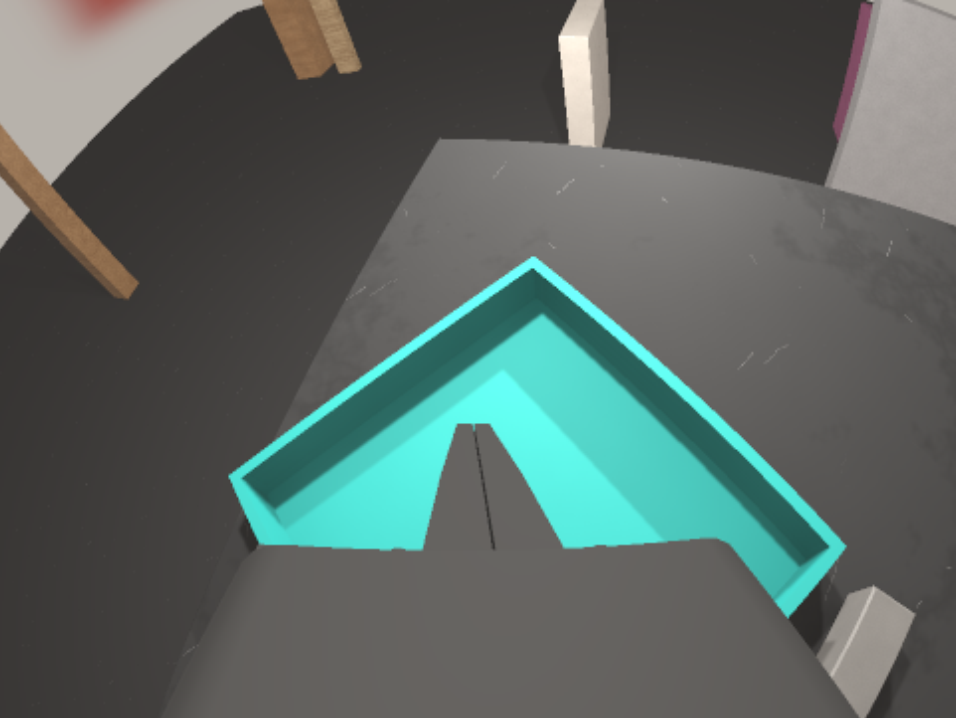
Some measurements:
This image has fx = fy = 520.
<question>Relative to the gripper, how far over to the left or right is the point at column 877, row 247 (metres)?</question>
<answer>right 0.336</answer>
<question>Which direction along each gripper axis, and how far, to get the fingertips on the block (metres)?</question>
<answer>right 0.192, then down 0.105, then back 0.032</answer>
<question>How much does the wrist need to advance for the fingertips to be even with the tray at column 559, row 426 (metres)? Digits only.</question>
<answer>0.120</answer>
